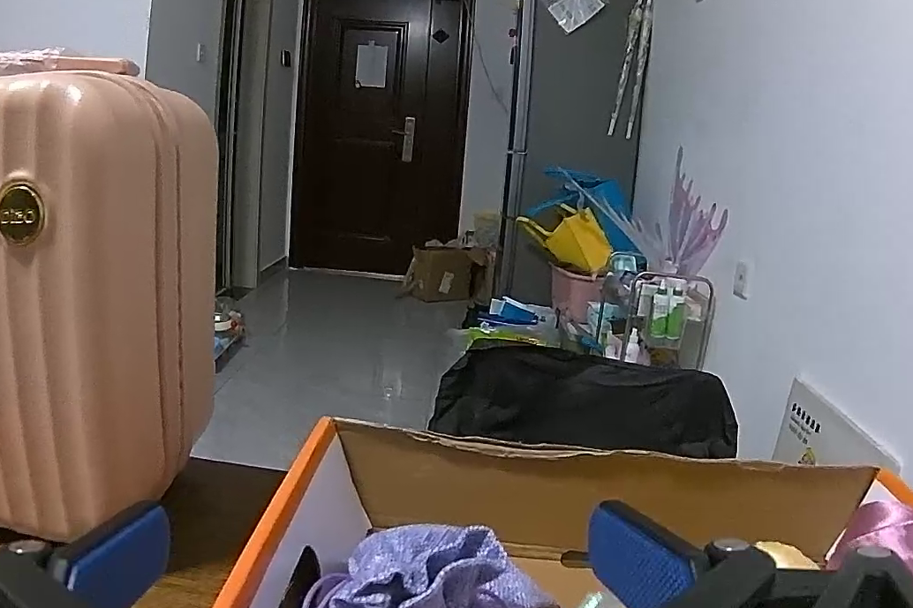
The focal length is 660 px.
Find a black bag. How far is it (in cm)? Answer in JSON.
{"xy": [588, 400], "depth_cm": 101.8}
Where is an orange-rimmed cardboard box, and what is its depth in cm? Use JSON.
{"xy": [252, 576], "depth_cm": 20.7}
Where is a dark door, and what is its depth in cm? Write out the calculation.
Location: (385, 126)
Edges: (296, 121), (464, 130)
Size in pixels = √((464 − 296)² + (130 − 121)²) = 168 px
True size ≈ 117.0 cm
Distance from the camera = focal length × true size ÷ size in pixels = 660 × 117.0 ÷ 168 = 459.6 cm
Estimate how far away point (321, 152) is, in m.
4.472
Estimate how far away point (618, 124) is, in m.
2.580
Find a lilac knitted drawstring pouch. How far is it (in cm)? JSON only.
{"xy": [429, 581], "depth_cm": 20.2}
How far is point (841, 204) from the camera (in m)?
1.053
